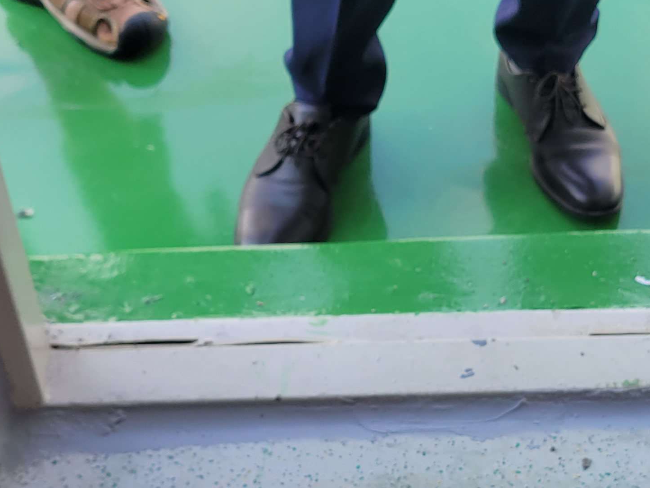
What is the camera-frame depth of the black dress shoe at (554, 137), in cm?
162.7
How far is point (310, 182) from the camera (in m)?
1.514
